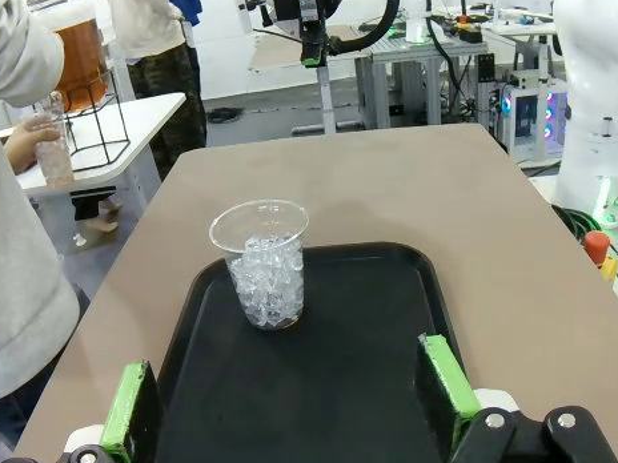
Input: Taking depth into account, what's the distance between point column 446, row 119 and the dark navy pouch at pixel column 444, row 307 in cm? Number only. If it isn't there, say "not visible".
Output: not visible
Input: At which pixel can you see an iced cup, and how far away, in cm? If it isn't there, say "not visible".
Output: column 263, row 266, 43 cm
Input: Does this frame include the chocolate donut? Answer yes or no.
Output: No
